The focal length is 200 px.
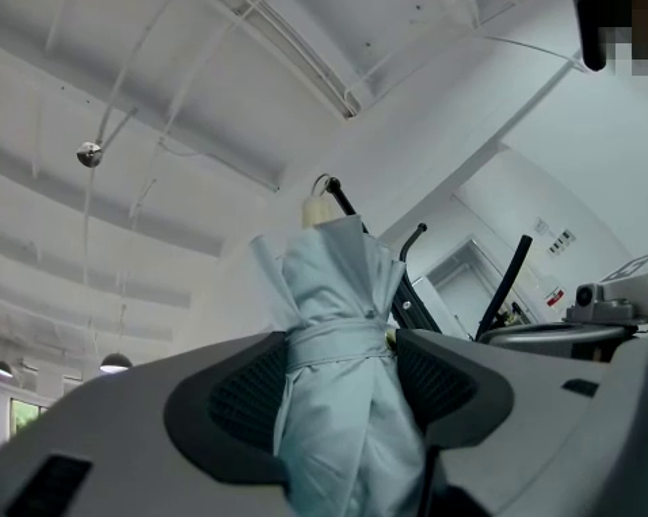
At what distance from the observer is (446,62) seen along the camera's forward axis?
1174 mm

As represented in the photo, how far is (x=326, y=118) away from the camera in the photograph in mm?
1860

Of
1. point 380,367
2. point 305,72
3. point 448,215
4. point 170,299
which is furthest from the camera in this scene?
point 170,299

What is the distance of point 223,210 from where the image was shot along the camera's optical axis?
2.478 metres

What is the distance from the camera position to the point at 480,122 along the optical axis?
94.2cm

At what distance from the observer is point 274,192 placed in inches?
93.48

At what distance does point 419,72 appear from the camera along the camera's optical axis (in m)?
1.346

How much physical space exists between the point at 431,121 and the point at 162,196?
113.02 inches

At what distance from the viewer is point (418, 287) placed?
9.635ft

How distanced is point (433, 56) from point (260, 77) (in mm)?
1693

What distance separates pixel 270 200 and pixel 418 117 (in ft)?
6.005

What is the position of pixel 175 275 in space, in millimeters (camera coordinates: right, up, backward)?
(-2443, -326, -3038)

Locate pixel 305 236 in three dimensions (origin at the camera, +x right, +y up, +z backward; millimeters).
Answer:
(-9, 11, -105)

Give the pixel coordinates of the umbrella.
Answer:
(350, 433)

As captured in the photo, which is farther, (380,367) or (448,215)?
(448,215)

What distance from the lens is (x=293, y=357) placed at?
0.096 meters

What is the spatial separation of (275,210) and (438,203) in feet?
5.516

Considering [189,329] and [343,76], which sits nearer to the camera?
[343,76]
